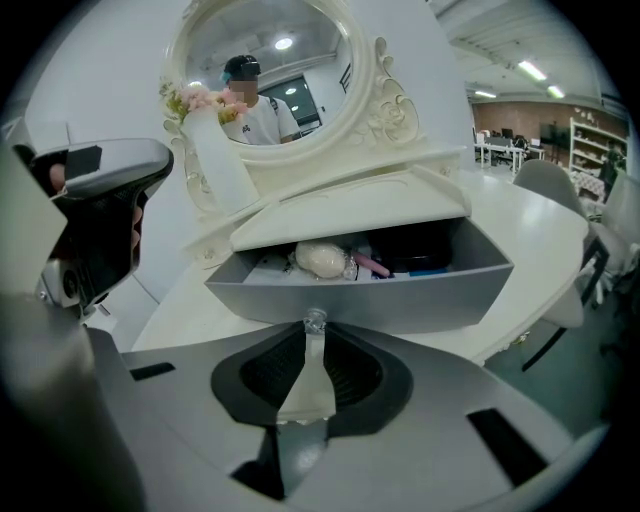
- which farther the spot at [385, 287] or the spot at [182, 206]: The spot at [182, 206].
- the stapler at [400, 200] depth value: Can't see any stapler.
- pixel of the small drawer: [360, 291]
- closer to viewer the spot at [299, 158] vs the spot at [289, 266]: The spot at [289, 266].
